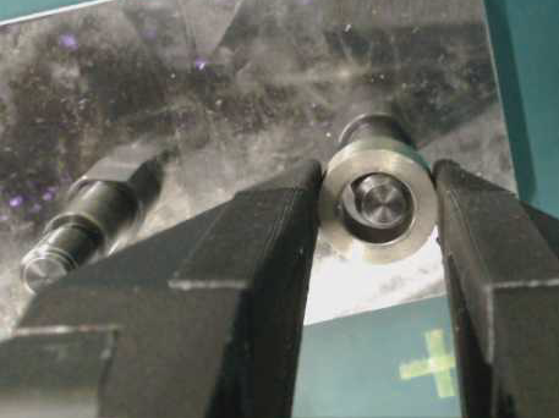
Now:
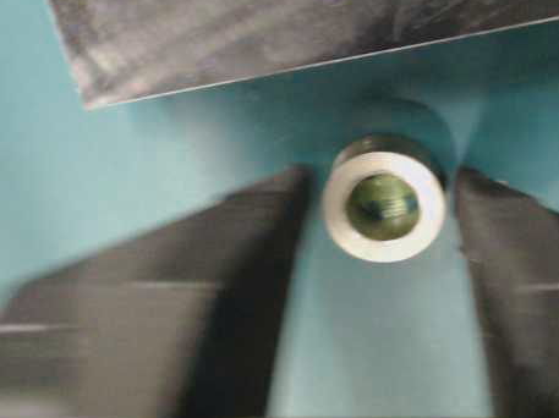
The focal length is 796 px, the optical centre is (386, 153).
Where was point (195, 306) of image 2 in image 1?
on the gripper
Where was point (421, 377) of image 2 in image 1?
out of view
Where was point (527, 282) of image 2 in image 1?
on the gripper
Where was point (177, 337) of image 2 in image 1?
on the gripper
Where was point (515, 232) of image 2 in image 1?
on the gripper
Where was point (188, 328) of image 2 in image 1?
on the gripper
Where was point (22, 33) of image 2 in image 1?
out of view
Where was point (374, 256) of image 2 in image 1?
out of view
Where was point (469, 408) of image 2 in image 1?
out of view
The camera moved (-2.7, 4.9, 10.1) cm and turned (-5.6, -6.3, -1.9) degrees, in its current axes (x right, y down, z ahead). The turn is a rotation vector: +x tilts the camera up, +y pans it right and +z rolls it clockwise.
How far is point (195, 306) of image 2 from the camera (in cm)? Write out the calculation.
Match in image 1: it moves with the camera, so can't triangulate
Estimated depth ≈ 10.1 cm
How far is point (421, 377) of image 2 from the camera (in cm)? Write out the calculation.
Match in image 1: out of view, so can't triangulate
Estimated depth ≈ 18.9 cm
